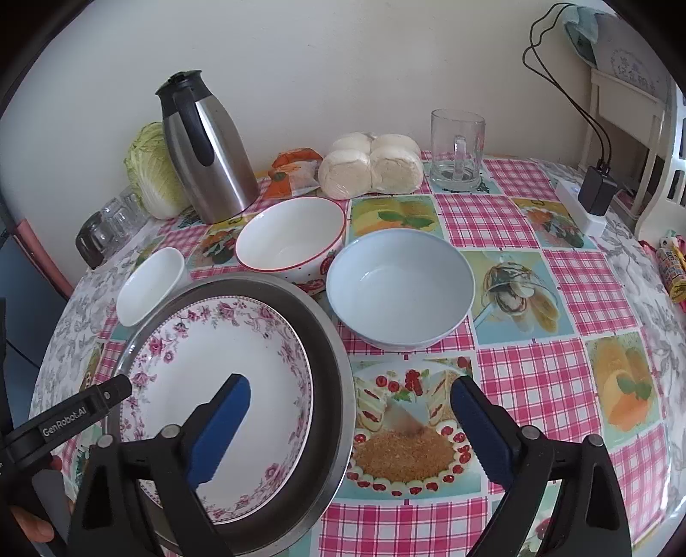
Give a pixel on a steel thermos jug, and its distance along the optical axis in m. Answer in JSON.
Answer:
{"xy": [206, 145], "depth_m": 0.268}

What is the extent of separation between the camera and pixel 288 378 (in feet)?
0.588

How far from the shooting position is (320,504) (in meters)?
0.105

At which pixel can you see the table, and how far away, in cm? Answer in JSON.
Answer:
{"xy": [537, 385], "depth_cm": 17.4}

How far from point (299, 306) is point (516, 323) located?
0.196 metres

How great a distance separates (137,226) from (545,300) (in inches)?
29.88

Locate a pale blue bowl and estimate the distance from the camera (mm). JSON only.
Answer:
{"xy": [404, 288], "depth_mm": 225}

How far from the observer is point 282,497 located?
11.1 centimetres

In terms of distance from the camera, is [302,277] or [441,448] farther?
[302,277]

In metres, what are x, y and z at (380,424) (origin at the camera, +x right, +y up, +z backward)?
(0.024, -0.094, -0.185)

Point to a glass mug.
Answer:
(456,147)

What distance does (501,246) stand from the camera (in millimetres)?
270

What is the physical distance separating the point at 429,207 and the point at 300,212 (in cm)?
17.2

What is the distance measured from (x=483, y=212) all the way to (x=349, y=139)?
0.226 meters

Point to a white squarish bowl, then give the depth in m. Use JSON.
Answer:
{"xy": [150, 282], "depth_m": 0.281}

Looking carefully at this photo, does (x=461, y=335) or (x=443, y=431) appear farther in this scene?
(x=461, y=335)

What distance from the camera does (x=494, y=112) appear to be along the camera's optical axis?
0.386 metres

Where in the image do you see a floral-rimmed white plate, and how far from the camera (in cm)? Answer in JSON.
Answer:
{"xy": [214, 376], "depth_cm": 19.8}

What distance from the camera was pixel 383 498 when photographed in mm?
149

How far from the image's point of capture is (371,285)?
22.9 centimetres

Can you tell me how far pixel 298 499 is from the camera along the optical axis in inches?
4.34

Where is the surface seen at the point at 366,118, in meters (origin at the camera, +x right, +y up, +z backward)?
(0.038, 0.375, -0.444)

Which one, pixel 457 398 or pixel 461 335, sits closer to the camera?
pixel 457 398
